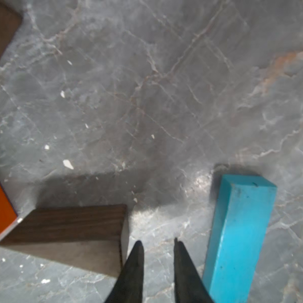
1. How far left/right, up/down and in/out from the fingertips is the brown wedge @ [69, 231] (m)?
Left: 0.049 m, up: 0.013 m, back: 0.000 m.
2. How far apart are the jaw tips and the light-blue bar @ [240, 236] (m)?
Approx. 0.051 m.
